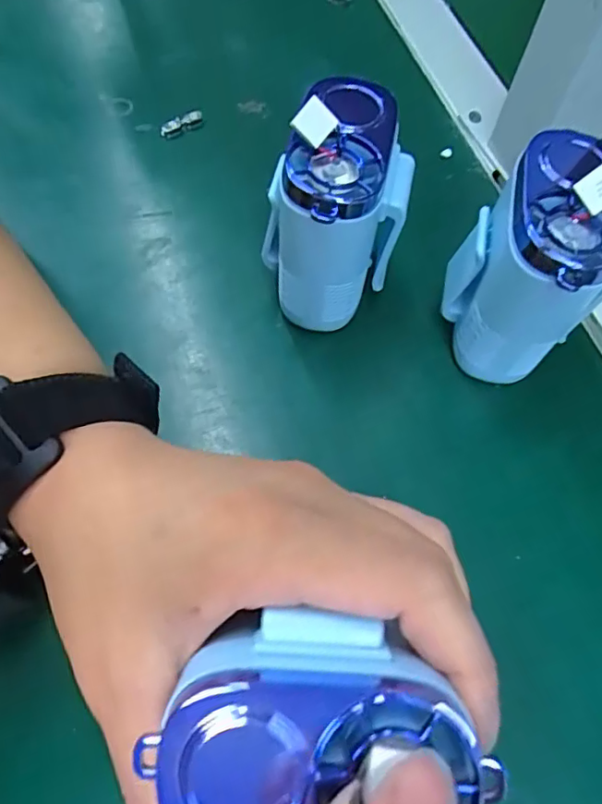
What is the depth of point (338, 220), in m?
0.203
